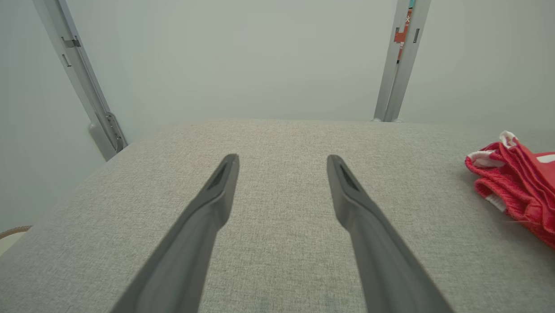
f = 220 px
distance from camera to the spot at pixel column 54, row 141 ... 23.4 in.
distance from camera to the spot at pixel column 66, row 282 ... 7.2 in.
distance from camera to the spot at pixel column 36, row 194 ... 21.8 in.
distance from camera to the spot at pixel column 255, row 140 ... 13.8 in.
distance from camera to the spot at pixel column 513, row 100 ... 24.4 in.
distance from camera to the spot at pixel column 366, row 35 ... 22.7 in.
